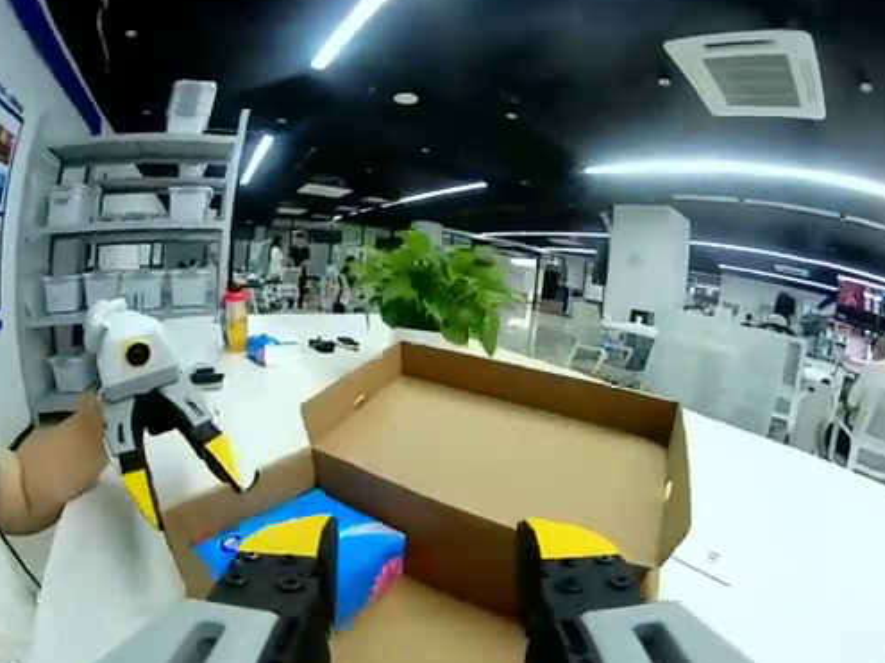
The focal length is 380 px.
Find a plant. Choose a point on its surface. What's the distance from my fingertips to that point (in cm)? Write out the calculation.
Where the fingertips would meet: at (444, 506), depth ≈ 12.8 cm
Plant: at (428, 286), depth ≈ 73.4 cm
Forward = object depth − fingertip depth = 73.4 − 12.8 = 60.6 cm
Right of the fingertips ≈ 1.9 cm
Down from the fingertips ≈ -18.5 cm
Total distance = √(forward² + right² + down²) = √(60.6² + 1.9² + (-18.5)²) = 63.4 cm
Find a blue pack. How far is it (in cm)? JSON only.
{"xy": [372, 549], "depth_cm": 24.7}
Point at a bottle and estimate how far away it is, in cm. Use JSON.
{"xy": [233, 299], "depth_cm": 93.9}
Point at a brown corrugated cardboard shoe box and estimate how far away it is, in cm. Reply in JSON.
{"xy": [447, 444], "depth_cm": 31.3}
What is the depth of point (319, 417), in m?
0.330
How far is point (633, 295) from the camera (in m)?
4.661
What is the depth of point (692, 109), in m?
1.753
